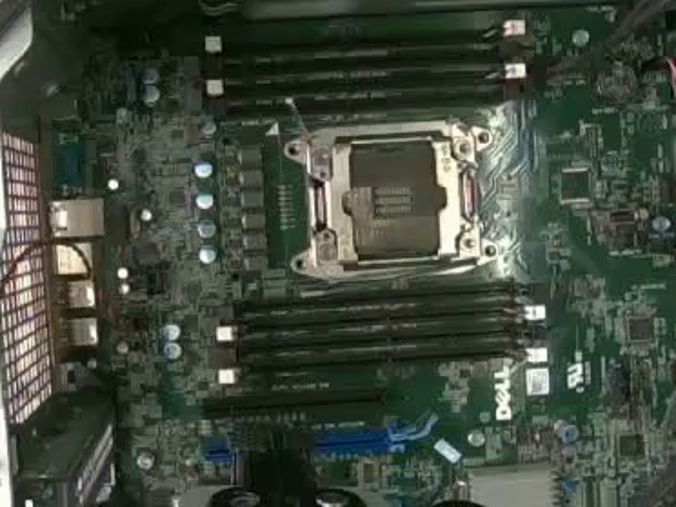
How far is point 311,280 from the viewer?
13.93 inches

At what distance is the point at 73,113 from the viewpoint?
0.332 m

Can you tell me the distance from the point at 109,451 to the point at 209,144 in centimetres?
15.4

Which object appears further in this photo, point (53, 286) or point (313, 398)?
point (313, 398)

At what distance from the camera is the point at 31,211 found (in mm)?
280

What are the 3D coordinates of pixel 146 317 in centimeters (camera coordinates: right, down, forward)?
(-9.4, 3.1, 34.3)

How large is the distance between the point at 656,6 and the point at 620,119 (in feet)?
0.278

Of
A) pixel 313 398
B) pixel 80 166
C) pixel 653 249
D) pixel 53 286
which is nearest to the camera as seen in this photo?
pixel 53 286

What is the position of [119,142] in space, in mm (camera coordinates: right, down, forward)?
(-107, -54, 338)

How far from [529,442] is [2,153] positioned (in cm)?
28.8

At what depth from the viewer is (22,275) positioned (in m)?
0.266

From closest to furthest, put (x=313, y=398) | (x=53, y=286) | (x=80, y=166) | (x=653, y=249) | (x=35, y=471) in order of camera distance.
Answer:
(x=35, y=471), (x=53, y=286), (x=80, y=166), (x=313, y=398), (x=653, y=249)

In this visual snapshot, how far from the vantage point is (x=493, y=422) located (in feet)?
1.225

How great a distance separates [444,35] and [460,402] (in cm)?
18.2

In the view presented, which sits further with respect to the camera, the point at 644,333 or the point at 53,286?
the point at 644,333

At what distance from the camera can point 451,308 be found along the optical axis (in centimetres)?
36.5

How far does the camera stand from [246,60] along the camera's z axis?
34.0cm

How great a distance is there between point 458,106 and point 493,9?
0.051 meters

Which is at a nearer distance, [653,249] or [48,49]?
[48,49]

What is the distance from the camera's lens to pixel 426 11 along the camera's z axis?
1.168 ft

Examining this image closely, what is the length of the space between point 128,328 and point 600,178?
0.246 m

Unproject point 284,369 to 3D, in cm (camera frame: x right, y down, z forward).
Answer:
(-2.7, 5.7, 35.4)

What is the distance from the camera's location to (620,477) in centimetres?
38.5
